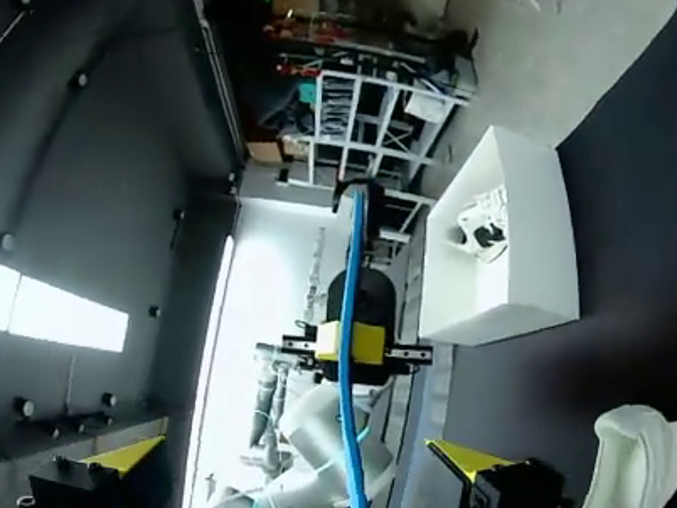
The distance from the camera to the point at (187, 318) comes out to 4.54 metres.
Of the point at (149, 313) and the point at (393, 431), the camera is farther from the point at (149, 313).
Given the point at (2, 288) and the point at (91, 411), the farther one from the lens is the point at (91, 411).
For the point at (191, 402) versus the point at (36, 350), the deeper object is the point at (191, 402).
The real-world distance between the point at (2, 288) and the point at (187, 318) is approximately 3.70 metres.
